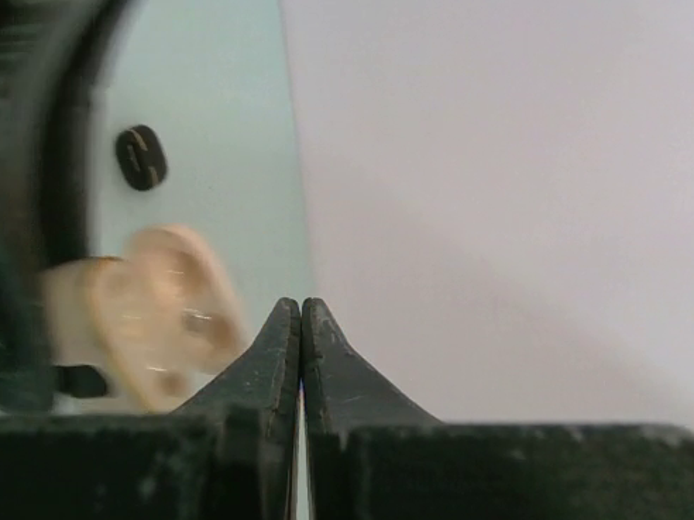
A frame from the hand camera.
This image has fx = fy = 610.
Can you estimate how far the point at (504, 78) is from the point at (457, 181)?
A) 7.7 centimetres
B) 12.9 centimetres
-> B
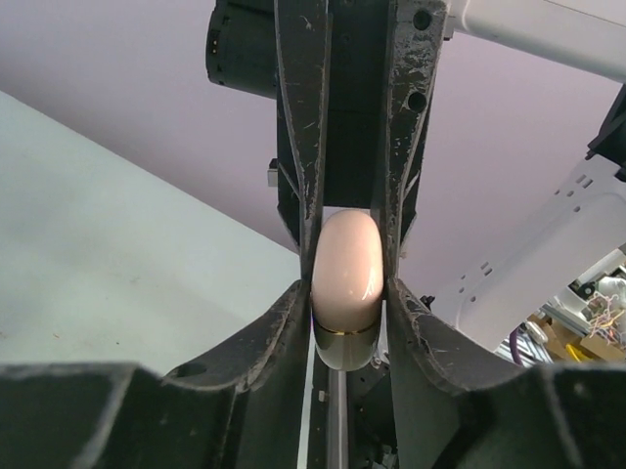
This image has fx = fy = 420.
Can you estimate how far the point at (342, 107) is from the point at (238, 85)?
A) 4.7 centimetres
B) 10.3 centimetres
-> B
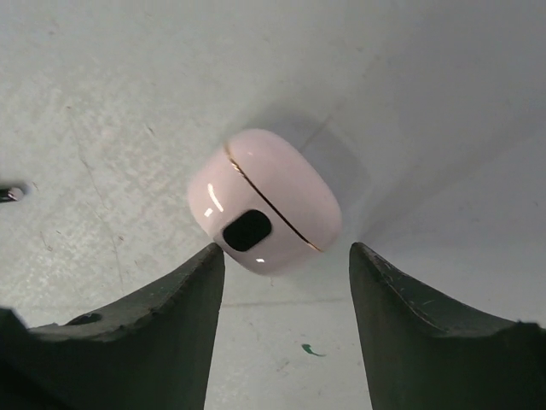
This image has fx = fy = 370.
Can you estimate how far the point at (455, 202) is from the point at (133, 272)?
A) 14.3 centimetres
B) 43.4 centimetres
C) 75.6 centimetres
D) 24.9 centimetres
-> A
